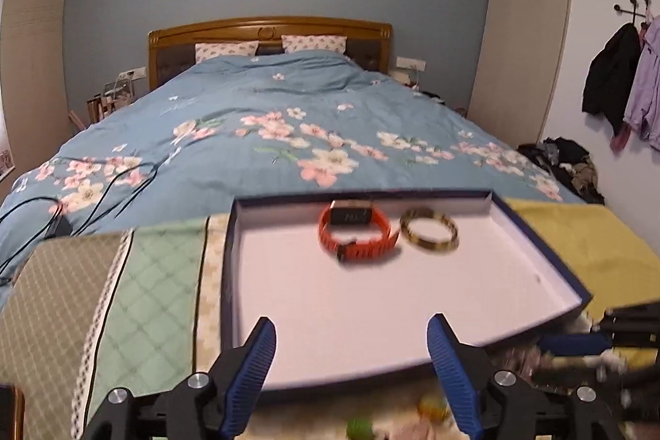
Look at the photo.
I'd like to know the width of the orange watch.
68 millimeters

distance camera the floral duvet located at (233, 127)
609 millimeters

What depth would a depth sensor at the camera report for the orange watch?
283 millimeters

